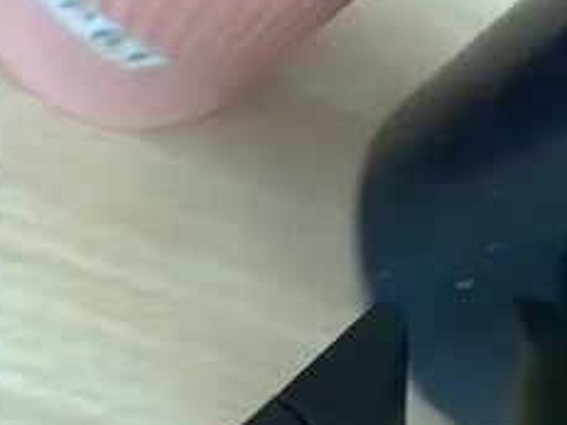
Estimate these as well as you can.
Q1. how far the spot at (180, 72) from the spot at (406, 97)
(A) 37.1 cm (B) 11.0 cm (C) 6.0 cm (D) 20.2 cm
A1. C

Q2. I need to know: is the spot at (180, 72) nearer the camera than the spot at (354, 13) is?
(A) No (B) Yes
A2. B

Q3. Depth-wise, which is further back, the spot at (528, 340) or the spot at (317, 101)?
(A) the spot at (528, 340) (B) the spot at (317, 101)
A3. B

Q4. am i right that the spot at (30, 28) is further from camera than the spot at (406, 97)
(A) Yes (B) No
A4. B

